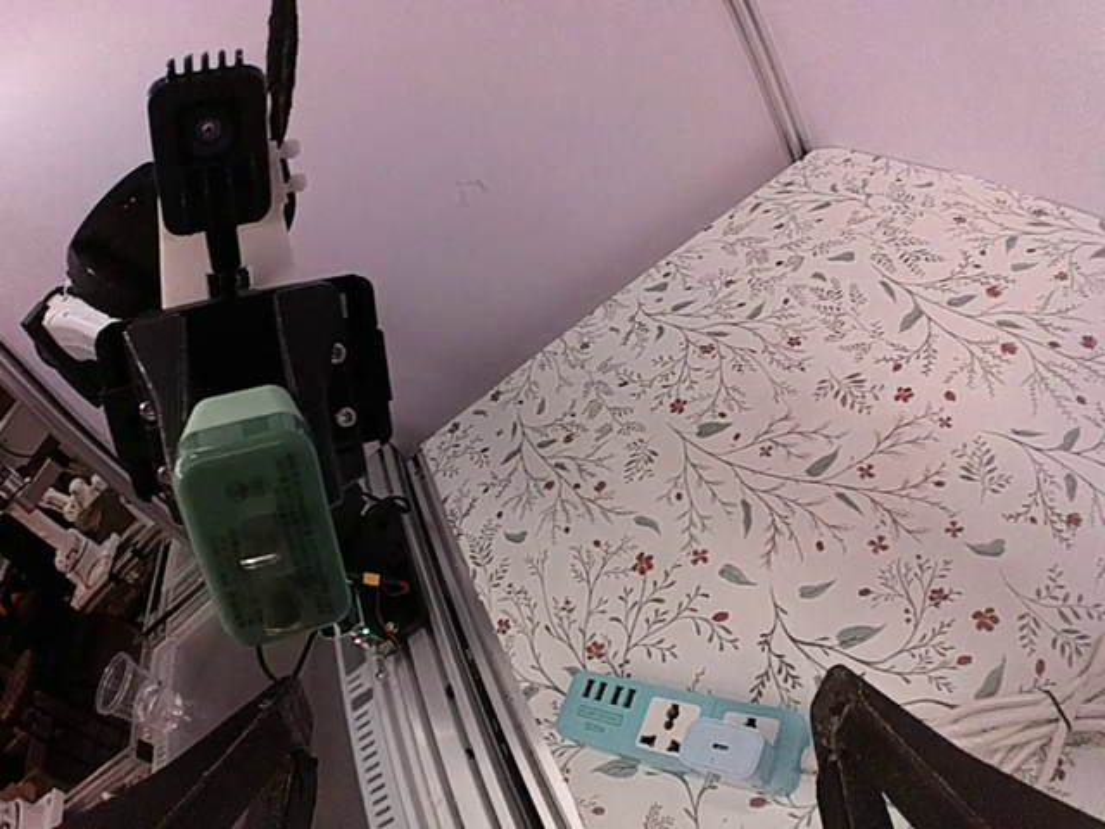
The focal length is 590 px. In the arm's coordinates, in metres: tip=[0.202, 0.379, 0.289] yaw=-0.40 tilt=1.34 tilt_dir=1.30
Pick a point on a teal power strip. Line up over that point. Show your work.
Teal power strip: pixel (669, 729)
Spot straight below the gripper: below the picture
Error right in the picture ~ -0.065 m
Error up in the picture ~ 0.080 m
Picture right, in the arm's axes = (cos(yaw), sin(yaw)) = (cos(-0.40), sin(-0.40)) = (0.921, -0.389)
Picture up, in the arm's axes = (-sin(yaw), cos(yaw)) = (0.389, 0.921)
Move = error right * picture right + error up * picture up = -0.065 * (0.921, -0.389) + 0.080 * (0.389, 0.921) = (-0.029, 0.099) m
New position = tip + move = (0.202, 0.379) + (-0.029, 0.099) = (0.173, 0.478) m
Distance to move = sqrt((-0.029)**2 + 0.099**2) = 0.103 m
Lined up before moving (within 0.02 m)? 0.103 >= 0.02, so no
